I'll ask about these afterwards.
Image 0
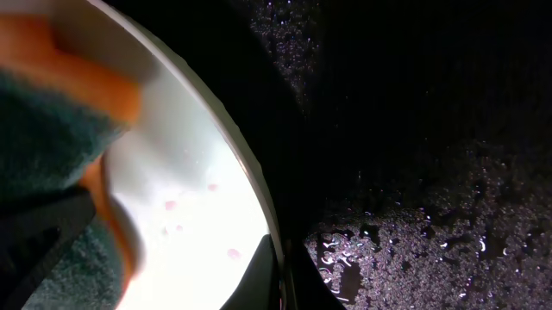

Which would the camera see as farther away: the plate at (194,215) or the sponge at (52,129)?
That would be the plate.
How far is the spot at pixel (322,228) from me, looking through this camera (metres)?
Maybe 0.096 metres.
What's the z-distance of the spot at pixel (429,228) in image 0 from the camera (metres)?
0.085 metres.
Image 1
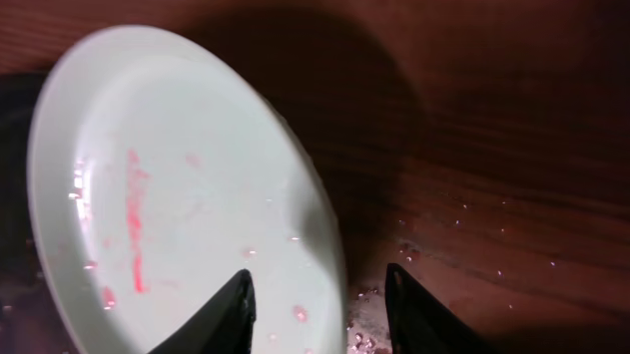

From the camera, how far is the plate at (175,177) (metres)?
Roughly 0.160 metres.
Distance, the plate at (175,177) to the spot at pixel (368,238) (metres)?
Around 0.099 metres.
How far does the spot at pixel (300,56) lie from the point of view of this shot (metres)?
0.154 metres, roughly.
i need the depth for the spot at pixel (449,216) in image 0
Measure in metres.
It's roughly 0.082 metres from the lens.
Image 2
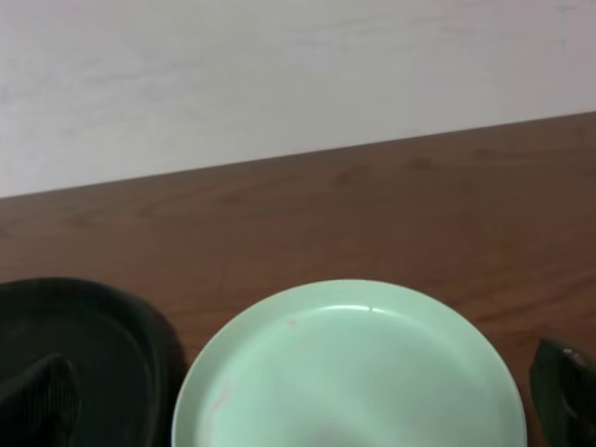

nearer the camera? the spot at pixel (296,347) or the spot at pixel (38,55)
The spot at pixel (296,347) is closest.
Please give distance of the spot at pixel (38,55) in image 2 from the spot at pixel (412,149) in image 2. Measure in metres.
About 0.483 metres apart.
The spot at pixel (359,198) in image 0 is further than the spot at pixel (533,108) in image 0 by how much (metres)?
The gap is 0.022 metres.
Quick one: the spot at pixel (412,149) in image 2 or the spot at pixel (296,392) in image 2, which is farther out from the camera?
The spot at pixel (412,149) in image 2 is the more distant one.
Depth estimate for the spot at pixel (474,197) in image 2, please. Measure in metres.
Roughly 0.463 metres.
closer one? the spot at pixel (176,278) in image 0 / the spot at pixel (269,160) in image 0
It looks like the spot at pixel (269,160) in image 0 is nearer.
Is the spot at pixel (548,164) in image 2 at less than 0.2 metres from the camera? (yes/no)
No.
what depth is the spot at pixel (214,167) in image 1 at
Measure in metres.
About 0.151 metres from the camera.
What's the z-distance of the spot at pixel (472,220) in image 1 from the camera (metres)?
The camera is 0.135 metres from the spot at pixel (472,220) in image 1.
